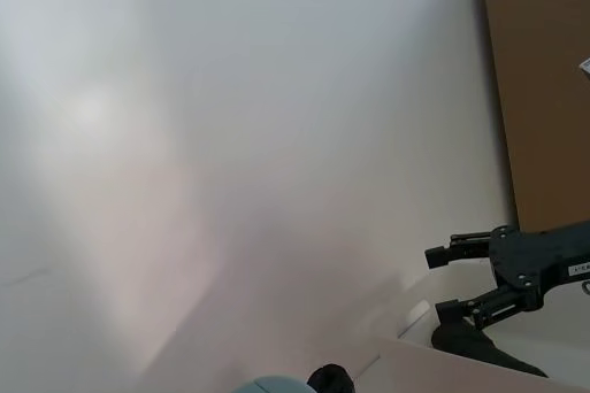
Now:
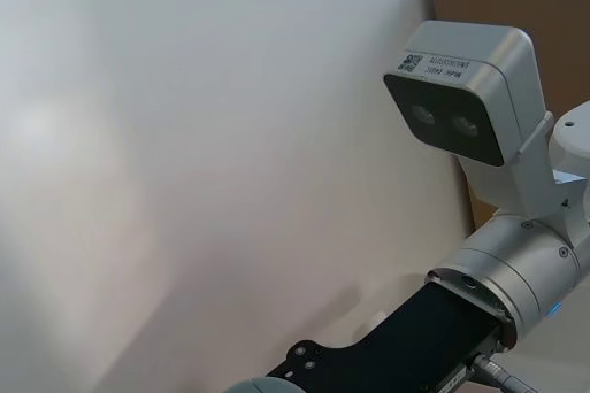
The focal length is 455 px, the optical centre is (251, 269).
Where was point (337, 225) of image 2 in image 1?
[379, 214]
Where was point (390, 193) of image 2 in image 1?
[432, 182]
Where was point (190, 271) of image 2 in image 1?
[235, 259]
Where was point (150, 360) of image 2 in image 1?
[196, 346]
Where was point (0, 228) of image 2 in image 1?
[55, 213]
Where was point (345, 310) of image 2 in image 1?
[385, 300]
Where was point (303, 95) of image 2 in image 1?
[347, 81]
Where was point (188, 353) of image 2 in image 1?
[232, 340]
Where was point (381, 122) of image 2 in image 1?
[424, 109]
